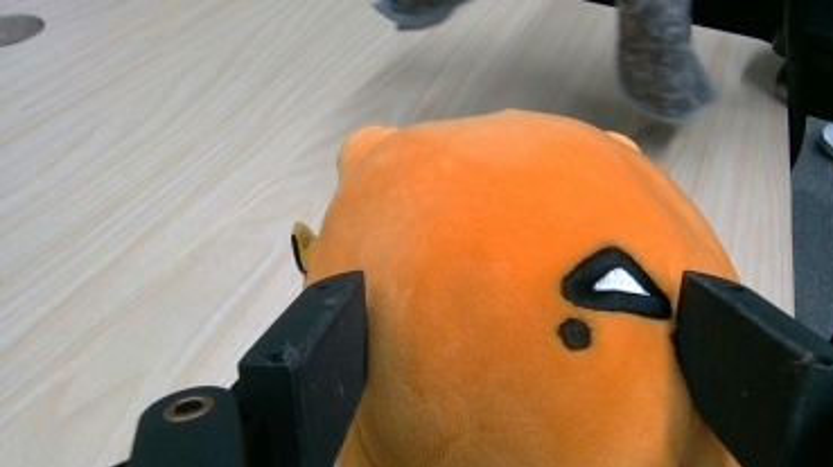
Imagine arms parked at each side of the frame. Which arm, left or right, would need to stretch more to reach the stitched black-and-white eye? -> left
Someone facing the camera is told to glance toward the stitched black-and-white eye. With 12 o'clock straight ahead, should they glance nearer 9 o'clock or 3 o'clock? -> 9 o'clock
